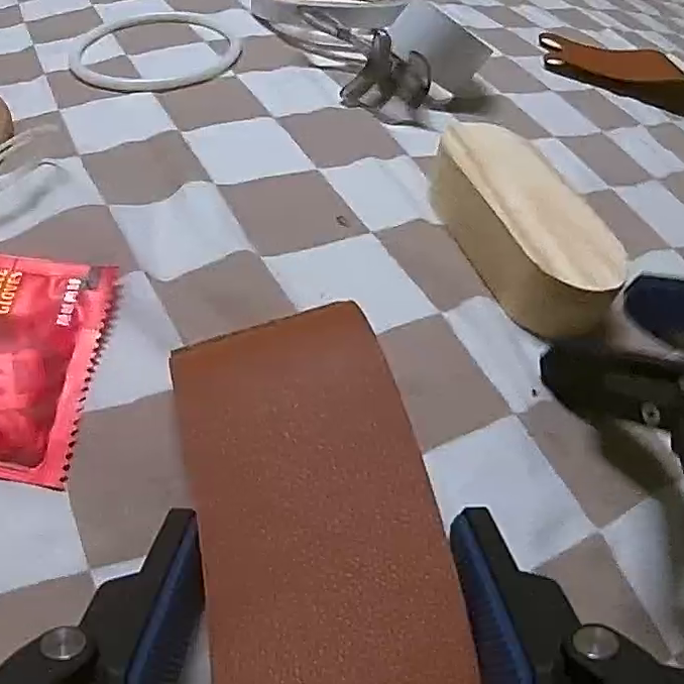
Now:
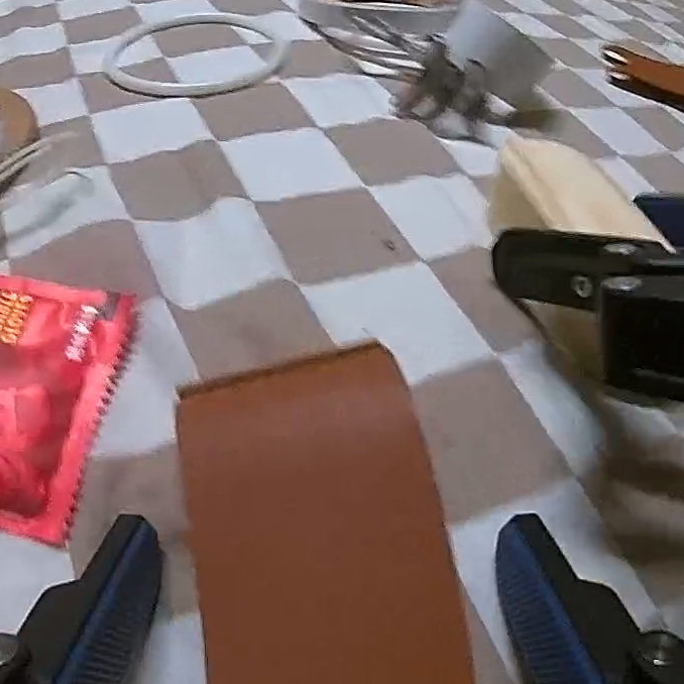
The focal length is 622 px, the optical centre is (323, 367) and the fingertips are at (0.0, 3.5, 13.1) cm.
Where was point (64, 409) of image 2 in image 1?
[57, 369]
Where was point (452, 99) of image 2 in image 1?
[396, 88]
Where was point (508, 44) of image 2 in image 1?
[450, 37]
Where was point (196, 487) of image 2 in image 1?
[191, 434]
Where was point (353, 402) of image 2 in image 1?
[332, 354]
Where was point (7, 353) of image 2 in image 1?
[2, 323]
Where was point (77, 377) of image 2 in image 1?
[67, 342]
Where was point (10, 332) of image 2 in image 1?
[3, 304]
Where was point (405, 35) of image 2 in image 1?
[351, 30]
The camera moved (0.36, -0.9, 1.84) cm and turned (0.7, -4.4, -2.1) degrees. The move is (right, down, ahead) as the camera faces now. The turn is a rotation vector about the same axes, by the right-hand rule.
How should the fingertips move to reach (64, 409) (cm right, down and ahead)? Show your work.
Same point in image 1: (57, 369)
Lens distortion: large, but it has little effect on this depth
Corrected for the turn = (57, 369) rotated by (-0.7, 4.4, 2.1) degrees = (112, 368)
Parallax in x = 112 - 64 = 48 px
Pixels from centre = 112 - 323 = -211 px
Depth = (focal length × move right - pixels from centre × move ahead) / parallax = (622 × 0.36 - (-211) × 1.84) / 48 = (223.92 - (-388.24)) / 48 = 612.16 / 48 = 12.8 cm
Right of the camera ≈ -5.7 cm
Down from the camera ≈ 0.9 cm
Offset = (right, down, depth) - fingertips = (-5.7, 0.9, 12.8) - (0.0, 3.5, 13.1) = (-5.7, -2.6, -0.3) cm
Would closing now pinch that exact spot? no
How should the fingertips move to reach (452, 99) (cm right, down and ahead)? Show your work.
Same point in image 1: (396, 88)
Lens distortion: too large to triangulate
Depth by eye ≈ 22.6 cm
Right of the camera ≈ 5.1 cm
Down from the camera ≈ -10.6 cm
Offset = (right, down, depth) - fingertips = (5.1, -10.6, 22.6) - (0.0, 3.5, 13.1) = (5.1, -14.1, 9.5) cm
Would closing now pinch that exact spot? no
